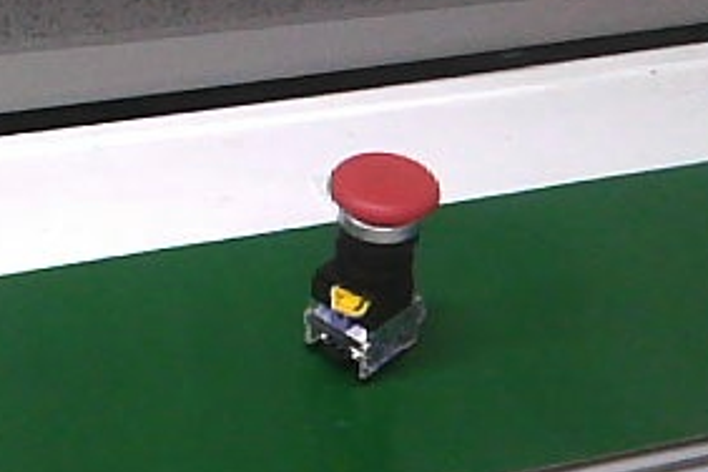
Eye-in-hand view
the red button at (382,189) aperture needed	0.036 m.
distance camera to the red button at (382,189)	0.412 m.
